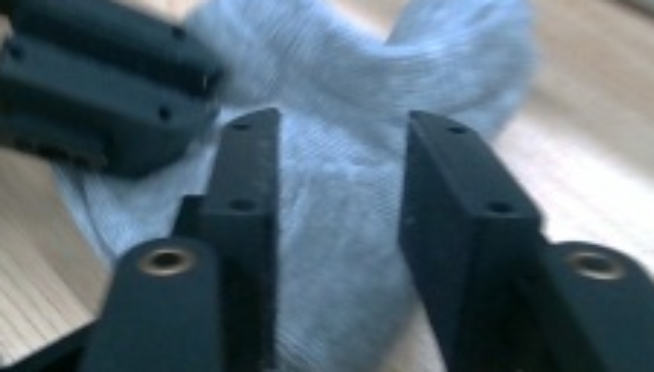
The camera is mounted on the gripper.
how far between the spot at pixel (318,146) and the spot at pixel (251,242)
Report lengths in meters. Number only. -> 0.040
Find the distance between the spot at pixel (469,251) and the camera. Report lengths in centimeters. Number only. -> 7.1
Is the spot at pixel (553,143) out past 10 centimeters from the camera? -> Yep
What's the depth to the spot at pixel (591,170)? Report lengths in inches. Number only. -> 5.6
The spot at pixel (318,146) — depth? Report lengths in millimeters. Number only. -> 108
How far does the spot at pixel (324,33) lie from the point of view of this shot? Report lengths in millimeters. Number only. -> 105
